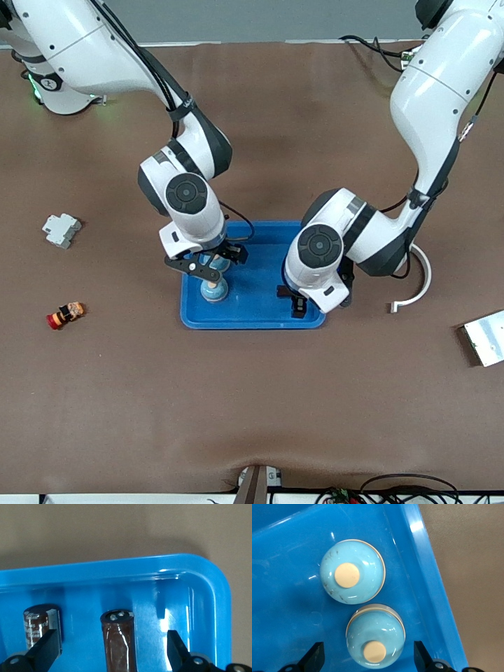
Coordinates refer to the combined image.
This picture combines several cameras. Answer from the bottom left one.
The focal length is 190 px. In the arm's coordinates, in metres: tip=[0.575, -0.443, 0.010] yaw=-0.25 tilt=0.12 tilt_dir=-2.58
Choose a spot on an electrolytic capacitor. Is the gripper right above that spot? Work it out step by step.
Electrolytic capacitor: pixel (121, 646)
Spot straight below the gripper: (112, 639)
Offset right in the image ≈ 0.008 m
Offset up in the image ≈ 0.003 m
Image right, in the arm's axes = (cos(yaw), sin(yaw)) = (cos(-0.25), sin(-0.25)) = (0.969, -0.247)
Image up, in the arm's axes = (-sin(yaw), cos(yaw)) = (0.247, 0.969)
Move = offset right * image right + offset up * image up = 0.008 * (0.969, -0.247) + 0.003 * (0.247, 0.969) = (0.008, 0.001) m
Goal = tip + move = (0.575, -0.443) + (0.008, 0.001) = (0.583, -0.442) m
Length of the move = sqrt(0.008^2 + 0.001^2) = 0.008 m
Lined up (within 0.02 m)? 0.008 < 0.02, so yes
